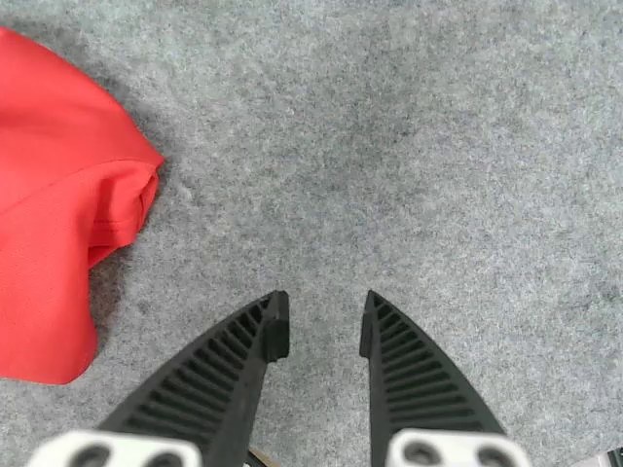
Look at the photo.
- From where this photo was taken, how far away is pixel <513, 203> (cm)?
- 27.6 centimeters
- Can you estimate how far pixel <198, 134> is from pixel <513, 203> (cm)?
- 19.5 centimeters
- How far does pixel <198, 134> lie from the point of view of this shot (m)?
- 0.246 meters
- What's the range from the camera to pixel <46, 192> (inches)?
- 7.5 inches
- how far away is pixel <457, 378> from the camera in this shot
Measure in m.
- 0.093 meters
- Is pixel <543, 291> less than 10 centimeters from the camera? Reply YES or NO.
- NO
